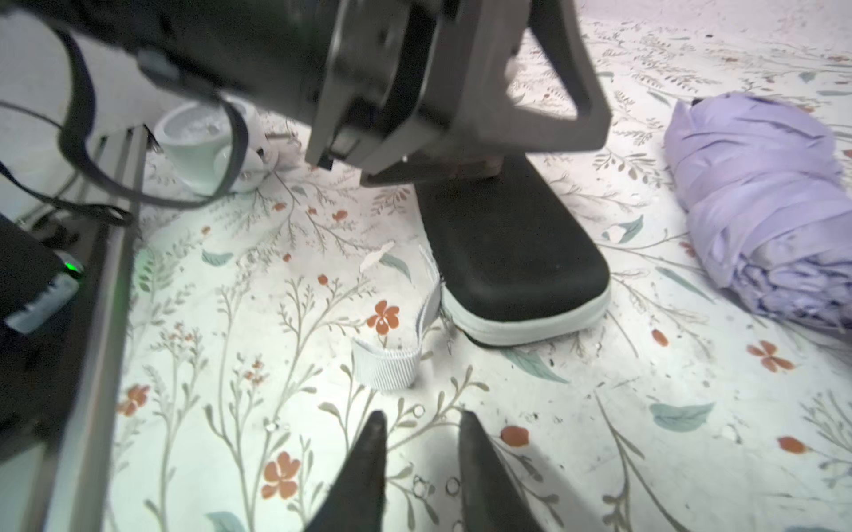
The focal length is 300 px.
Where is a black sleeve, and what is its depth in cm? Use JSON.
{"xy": [512, 257], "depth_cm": 13.8}
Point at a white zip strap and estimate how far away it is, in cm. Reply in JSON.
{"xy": [391, 364], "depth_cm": 13.1}
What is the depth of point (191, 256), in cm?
21.6
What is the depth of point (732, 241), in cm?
13.8
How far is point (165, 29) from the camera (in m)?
0.082
